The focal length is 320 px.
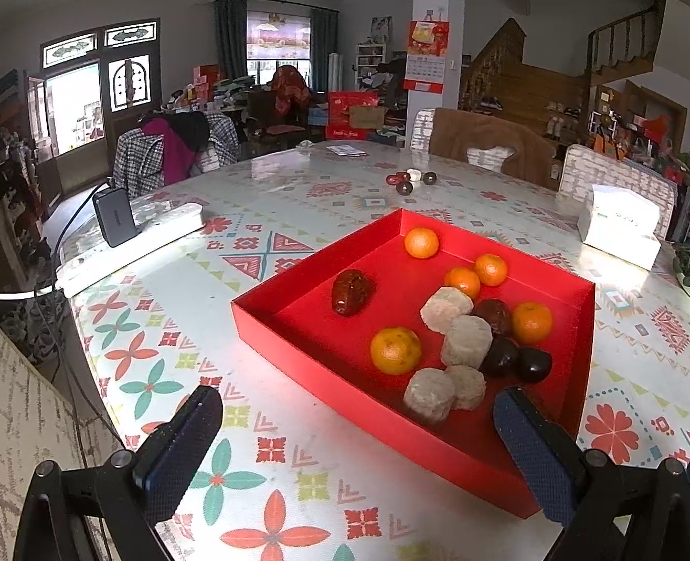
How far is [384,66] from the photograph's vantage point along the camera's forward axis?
2.56 metres

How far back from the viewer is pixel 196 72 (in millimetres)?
3292

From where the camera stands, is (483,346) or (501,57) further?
(501,57)

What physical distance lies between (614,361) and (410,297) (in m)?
0.21

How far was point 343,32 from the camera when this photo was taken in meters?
5.45

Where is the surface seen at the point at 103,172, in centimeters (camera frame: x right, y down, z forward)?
(-368.8, -167.9, 368.7)

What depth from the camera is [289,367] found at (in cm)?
20.1

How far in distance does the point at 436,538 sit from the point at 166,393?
0.635ft

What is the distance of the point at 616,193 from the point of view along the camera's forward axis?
1.186 feet

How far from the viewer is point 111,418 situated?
17.2cm

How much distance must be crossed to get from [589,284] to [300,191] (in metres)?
0.44

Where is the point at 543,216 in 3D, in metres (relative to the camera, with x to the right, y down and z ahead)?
(0.351, -0.118, 0.487)

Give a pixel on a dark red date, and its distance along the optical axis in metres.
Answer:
(351,290), 0.252 metres

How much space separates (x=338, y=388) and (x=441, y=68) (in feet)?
9.04

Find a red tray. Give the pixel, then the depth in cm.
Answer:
(276, 318), 25.5 cm

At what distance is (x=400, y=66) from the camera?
96.81 inches

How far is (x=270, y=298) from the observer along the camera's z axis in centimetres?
24.9

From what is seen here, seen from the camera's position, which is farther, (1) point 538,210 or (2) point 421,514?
(1) point 538,210

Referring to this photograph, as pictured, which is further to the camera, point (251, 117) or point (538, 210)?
point (251, 117)

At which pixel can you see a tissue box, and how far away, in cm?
[620,226], 35.1 cm
